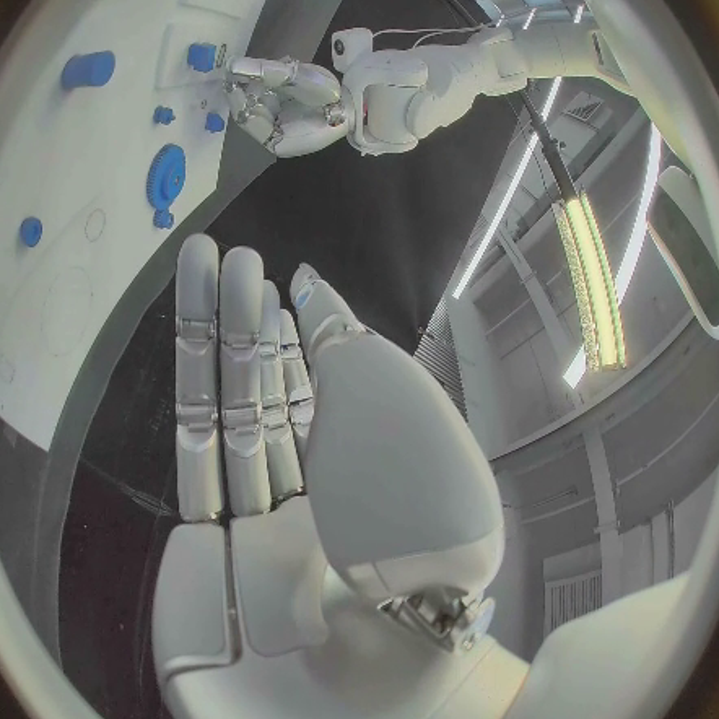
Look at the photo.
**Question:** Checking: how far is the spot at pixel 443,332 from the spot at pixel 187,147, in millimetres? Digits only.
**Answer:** 2015

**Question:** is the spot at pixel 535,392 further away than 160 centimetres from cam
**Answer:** Yes

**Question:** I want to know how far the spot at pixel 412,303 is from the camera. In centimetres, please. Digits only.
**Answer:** 137.8

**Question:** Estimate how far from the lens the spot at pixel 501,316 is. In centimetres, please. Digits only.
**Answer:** 262.7

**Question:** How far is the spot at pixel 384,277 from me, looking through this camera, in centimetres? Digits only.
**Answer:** 125.1

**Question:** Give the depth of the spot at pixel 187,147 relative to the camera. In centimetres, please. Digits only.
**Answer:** 17.1

